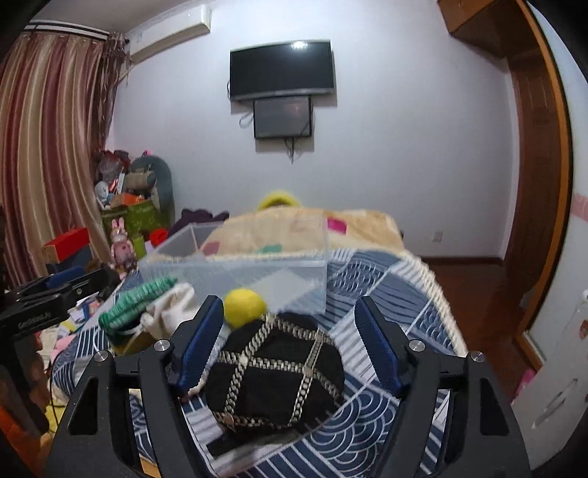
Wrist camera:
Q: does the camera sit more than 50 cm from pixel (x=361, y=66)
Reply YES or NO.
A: YES
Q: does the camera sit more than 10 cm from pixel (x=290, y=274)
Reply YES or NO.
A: YES
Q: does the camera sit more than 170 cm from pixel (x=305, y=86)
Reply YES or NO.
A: NO
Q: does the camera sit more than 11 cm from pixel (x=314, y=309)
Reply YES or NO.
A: YES
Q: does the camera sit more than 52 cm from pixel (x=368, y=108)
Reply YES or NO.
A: YES
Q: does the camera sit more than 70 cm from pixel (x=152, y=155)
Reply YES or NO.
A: YES
